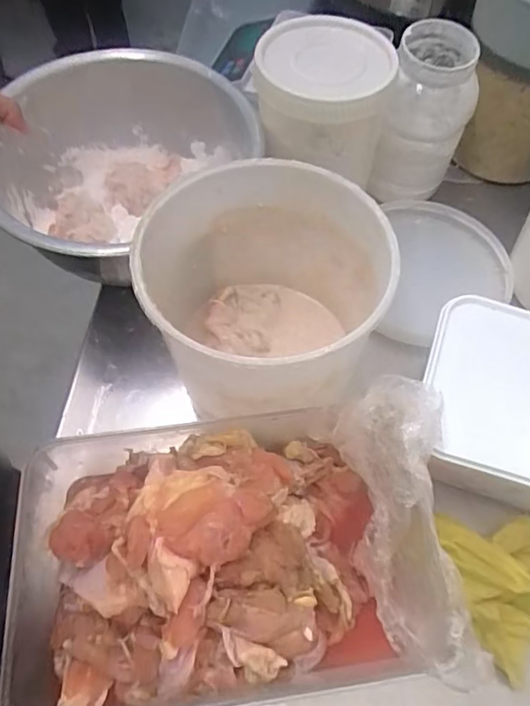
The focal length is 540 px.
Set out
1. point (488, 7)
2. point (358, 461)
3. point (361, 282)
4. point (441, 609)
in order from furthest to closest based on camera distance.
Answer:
point (488, 7), point (361, 282), point (358, 461), point (441, 609)

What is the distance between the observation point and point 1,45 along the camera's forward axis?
1992 mm

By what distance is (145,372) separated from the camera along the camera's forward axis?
0.497m

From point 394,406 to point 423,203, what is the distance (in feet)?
0.998

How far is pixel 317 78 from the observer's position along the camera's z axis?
0.441 m

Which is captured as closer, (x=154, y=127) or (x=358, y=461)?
(x=358, y=461)

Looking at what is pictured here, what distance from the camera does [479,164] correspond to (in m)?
0.590

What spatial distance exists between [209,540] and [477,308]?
27.9cm

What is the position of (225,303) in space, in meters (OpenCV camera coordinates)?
(-0.034, -0.043, 0.470)

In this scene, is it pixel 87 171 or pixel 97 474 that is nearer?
pixel 97 474

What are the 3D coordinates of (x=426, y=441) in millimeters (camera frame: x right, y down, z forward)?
(106, 58, 349)

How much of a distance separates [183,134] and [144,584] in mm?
443

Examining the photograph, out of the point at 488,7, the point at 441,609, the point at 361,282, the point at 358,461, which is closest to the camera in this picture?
the point at 441,609

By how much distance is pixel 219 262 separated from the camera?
457 mm

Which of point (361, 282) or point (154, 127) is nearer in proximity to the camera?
point (361, 282)

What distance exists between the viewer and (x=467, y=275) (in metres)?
0.549

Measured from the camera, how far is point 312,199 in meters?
0.409

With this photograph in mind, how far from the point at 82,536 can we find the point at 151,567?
0.055 m

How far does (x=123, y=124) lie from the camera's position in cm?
57.3

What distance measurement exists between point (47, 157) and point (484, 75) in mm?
431

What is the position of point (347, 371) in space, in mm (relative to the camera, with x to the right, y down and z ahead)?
(63, 14, 404)

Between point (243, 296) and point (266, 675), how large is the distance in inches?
11.75

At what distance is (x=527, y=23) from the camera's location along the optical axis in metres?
0.509
